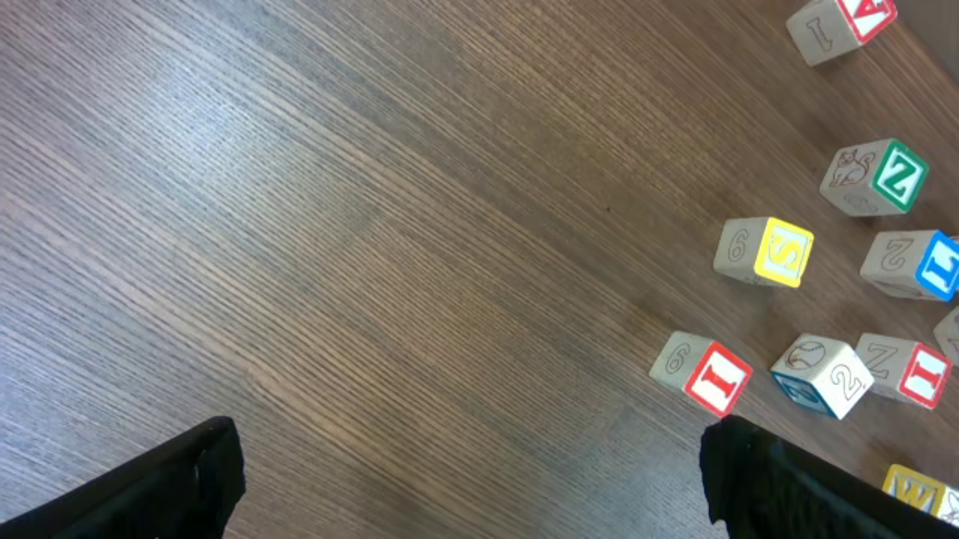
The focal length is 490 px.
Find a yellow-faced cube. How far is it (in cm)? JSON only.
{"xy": [764, 249], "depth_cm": 24.0}
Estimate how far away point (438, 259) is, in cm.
23.5
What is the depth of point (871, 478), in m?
0.30
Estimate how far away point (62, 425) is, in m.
0.20
